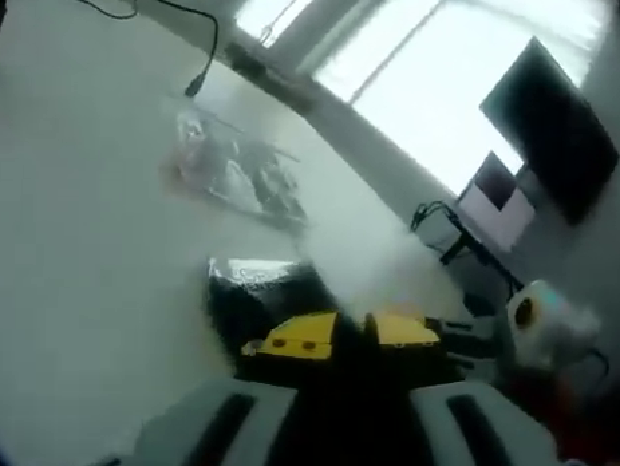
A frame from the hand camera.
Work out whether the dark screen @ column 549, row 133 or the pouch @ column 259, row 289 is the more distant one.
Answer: the dark screen
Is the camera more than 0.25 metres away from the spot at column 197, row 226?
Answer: no
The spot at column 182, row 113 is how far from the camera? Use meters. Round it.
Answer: approx. 0.32 metres
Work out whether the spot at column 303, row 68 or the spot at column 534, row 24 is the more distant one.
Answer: the spot at column 303, row 68
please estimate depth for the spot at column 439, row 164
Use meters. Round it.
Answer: approx. 1.33 metres
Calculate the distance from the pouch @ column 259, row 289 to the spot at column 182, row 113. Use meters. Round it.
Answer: approx. 0.27 metres
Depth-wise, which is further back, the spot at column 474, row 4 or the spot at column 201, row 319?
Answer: the spot at column 474, row 4
